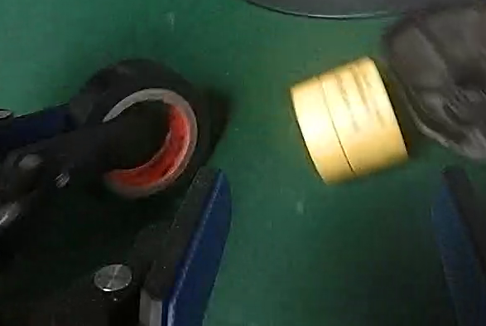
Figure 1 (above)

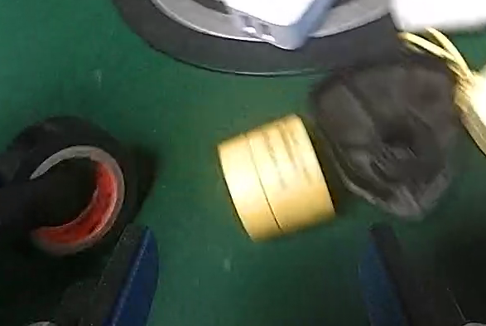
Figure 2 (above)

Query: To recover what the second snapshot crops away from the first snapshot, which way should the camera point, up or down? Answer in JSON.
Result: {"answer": "down"}
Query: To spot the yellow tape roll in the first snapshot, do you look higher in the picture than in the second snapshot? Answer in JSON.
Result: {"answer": "yes"}
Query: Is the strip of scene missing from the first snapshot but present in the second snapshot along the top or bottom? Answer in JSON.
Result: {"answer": "top"}
